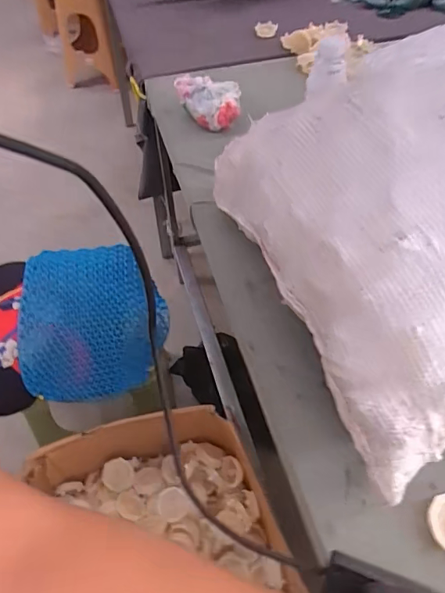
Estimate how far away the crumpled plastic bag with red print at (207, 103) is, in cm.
94.7
